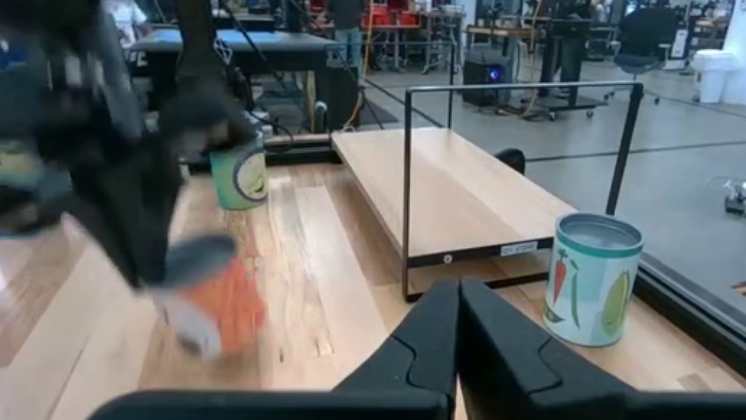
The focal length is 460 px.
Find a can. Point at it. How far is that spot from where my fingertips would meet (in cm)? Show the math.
Where the fingertips would meet: pixel (460, 298), depth ~ 10.9 cm
Can: pixel (598, 247), depth ~ 32.5 cm
Ahead = object depth - fingertip depth = 32.5 - 10.9 = 21.6 cm
Right of the fingertips ~ 11.8 cm
Down from the fingertips ~ 0.2 cm
Total distance = sqrt(ahead**2 + right**2 + down**2) = sqrt(21.6**2 + 11.8**2 + 0.2**2) = 24.6 cm
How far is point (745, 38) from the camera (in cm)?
461.2
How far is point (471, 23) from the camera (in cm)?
467.8
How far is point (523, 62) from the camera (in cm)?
485.8
